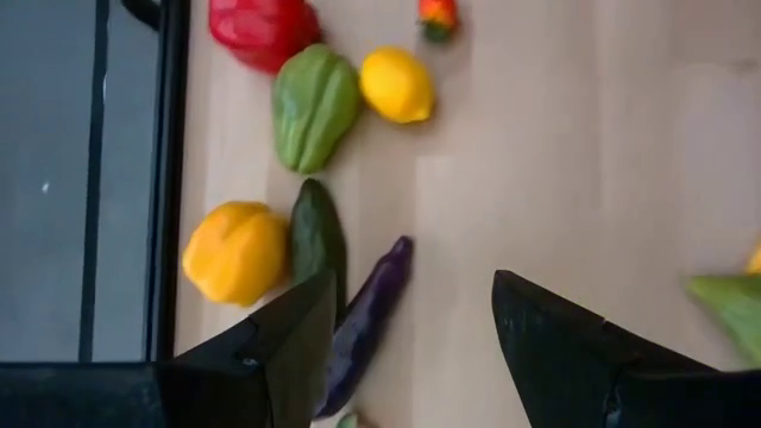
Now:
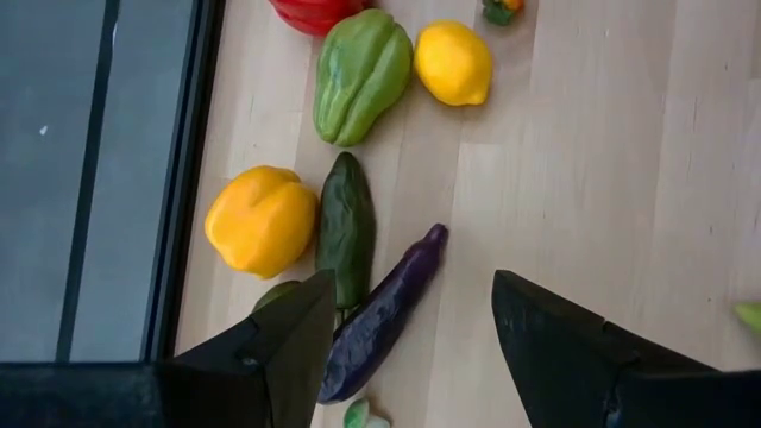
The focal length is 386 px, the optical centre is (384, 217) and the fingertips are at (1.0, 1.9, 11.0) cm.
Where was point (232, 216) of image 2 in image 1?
[206, 252]
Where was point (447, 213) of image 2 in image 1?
[410, 224]
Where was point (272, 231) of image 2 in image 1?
[245, 261]
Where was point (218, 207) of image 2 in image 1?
[193, 245]
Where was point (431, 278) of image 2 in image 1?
[402, 287]
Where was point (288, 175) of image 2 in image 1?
[256, 206]
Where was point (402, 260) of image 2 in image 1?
[372, 274]
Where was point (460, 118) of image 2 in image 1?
[413, 133]
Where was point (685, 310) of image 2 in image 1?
[643, 290]
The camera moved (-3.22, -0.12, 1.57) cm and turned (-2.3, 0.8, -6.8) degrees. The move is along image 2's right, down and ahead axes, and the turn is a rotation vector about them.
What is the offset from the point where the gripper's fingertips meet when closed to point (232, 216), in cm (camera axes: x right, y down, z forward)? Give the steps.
Same point in image 1: (206, 252)
Lens distortion: small
Without the rotation = (206, 252) rotated by (2.3, -0.8, 6.8) degrees = (198, 215)
Parallax in x = 198 − 232 = -34 px
Pixels from centre = 198 − 384 = -186 px
Depth = (focal length × move right − pixels from centre × move ahead) ÷ parallax = (386 × (-3.22) − (-186) × 1.57) ÷ (-34) = (-1242.92 − (-292.02)) ÷ (-34) = -950.9 ÷ (-34) = 28.0 cm
Right of the camera = (x − centre x) × depth ÷ focal length = (232 − 384) × 28.0 ÷ 386 = -11.0 cm
Down from the camera = (y − centre y) × depth ÷ focal length = (216 − 217) × 28.0 ÷ 386 = -0.1 cm
From the fingertips = (right, down, depth) − fingertips = (-11.0, -0.1, 28.0) − (1.0, 1.9, 11.0) = (-12.0, -2.0, 17.0) cm
Would the fingertips close on that exact spot? no
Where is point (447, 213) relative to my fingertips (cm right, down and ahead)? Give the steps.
Same point in image 1: (410, 224)
Lens distortion: small
Without the rotation = (410, 224) rotated by (2.3, -0.8, 6.8) degrees = (405, 211)
Parallax in x = 405 − 447 = -42 px
Pixels from centre = 405 − 384 = 21 px
Depth = (focal length × move right − pixels from centre × move ahead) ÷ parallax = (386 × (-3.22) − 21 × 1.57) ÷ (-42) = (-1242.92 − 32.97) ÷ (-42) = -1275.89 ÷ (-42) = 30.4 cm
Right of the camera = (x − centre x) × depth ÷ focal length = (447 − 384) × 30.4 ÷ 386 = 5.0 cm
Down from the camera = (y − centre y) × depth ÷ focal length = (213 − 217) × 30.4 ÷ 386 = -0.3 cm
From the fingertips = (right, down, depth) − fingertips = (5.0, -0.3, 30.4) − (1.0, 1.9, 11.0) = (4.0, -2.2, 19.4) cm
Would the fingertips close on that exact spot? no
